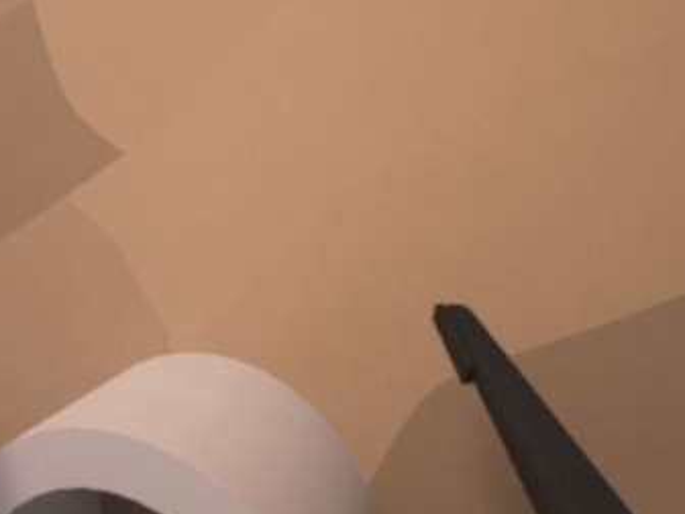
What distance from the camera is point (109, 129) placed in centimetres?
14.3

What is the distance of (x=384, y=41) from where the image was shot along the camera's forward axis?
0.417 feet

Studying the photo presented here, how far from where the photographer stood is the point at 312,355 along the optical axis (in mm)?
143

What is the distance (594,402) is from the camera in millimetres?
133

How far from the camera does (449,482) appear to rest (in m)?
0.14

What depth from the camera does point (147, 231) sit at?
0.15 m

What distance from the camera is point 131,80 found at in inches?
5.49

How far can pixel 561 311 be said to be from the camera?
0.430 feet

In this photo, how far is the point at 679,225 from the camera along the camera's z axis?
124mm
